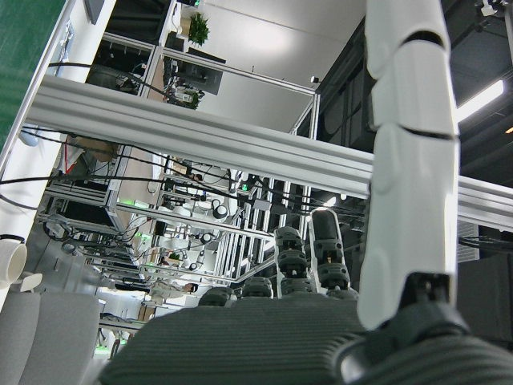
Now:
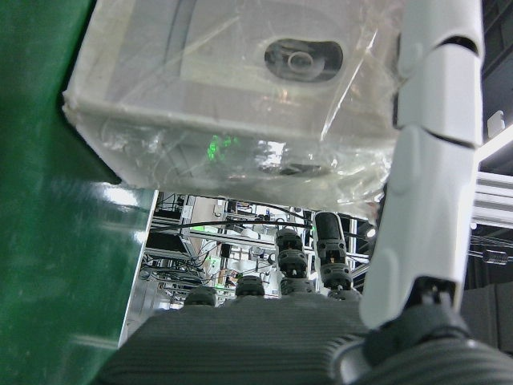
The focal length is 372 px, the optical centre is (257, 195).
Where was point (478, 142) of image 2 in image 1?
moved
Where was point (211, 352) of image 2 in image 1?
on the gripper
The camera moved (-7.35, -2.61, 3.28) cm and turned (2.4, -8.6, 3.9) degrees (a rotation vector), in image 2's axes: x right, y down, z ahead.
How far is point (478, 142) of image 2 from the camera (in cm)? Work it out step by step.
Same point in image 1: it moved, so can't triangulate
Depth ≈ 8.9 cm
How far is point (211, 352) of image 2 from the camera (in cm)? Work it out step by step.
Same point in image 1: it moves with the camera, so can't triangulate
Depth ≈ 9.0 cm
